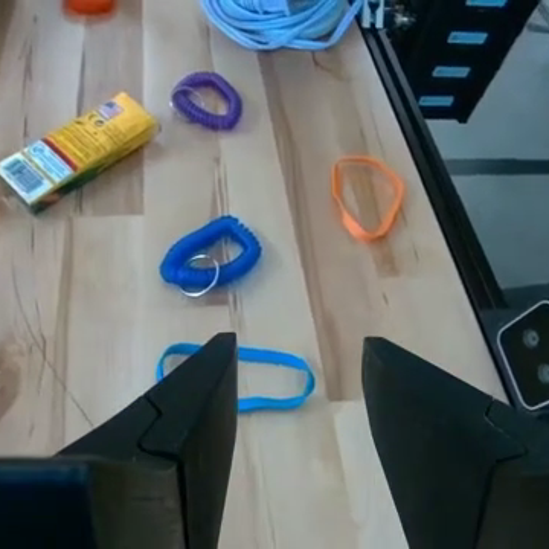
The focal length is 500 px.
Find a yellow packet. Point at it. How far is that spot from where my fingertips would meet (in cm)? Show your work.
Where the fingertips would meet: pixel (300, 365), depth ≈ 11.0 cm
Yellow packet: pixel (57, 165), depth ≈ 28.6 cm
Forward = object depth − fingertip depth = 28.6 − 11.0 = 17.6 cm
Right of the fingertips ≈ -12.5 cm
Down from the fingertips ≈ -8.5 cm
Straight-line distance = √(forward² + right² + down²) = √(17.6² + (-12.5)² + (-8.5)²) = 23.2 cm
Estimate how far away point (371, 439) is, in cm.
23.5
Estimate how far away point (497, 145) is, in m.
1.732
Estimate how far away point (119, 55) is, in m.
0.370
